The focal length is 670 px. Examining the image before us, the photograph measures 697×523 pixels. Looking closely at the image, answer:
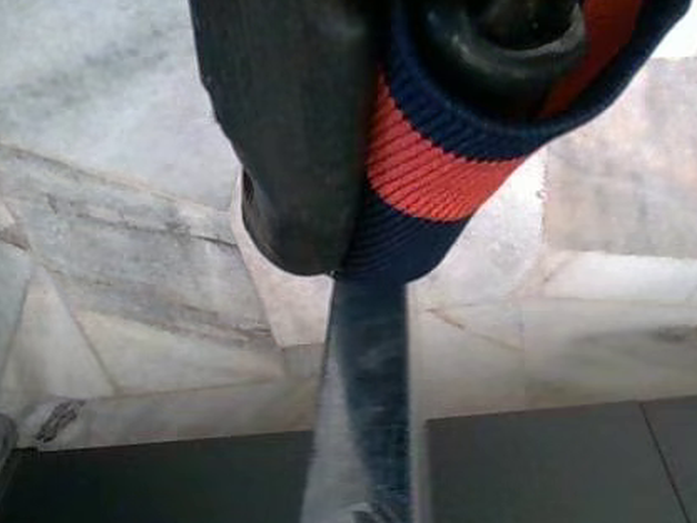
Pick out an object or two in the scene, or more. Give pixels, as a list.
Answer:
- orange-red band [422,172]

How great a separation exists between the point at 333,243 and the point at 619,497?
2.058 feet

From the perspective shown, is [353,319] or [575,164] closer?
[353,319]

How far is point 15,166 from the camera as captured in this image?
0.806 meters

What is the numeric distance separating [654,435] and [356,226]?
0.683m

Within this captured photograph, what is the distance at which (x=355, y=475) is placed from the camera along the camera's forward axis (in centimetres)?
7.8

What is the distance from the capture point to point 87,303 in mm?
921

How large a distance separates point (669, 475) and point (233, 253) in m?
0.553

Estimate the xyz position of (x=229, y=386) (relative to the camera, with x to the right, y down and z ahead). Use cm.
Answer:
(-17.9, 18.8, 100.5)

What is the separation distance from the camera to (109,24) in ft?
2.325

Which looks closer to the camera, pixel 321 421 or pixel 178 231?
pixel 321 421

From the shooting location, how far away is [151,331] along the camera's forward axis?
94.6 cm

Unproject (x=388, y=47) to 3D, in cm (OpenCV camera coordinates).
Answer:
(0.4, -1.9, 6.3)

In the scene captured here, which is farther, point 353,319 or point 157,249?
point 157,249

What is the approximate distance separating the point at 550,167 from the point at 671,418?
30.3 centimetres

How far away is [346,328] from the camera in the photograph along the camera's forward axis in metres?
0.090

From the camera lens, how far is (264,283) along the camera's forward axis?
89.1 cm

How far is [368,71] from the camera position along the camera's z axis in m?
0.063
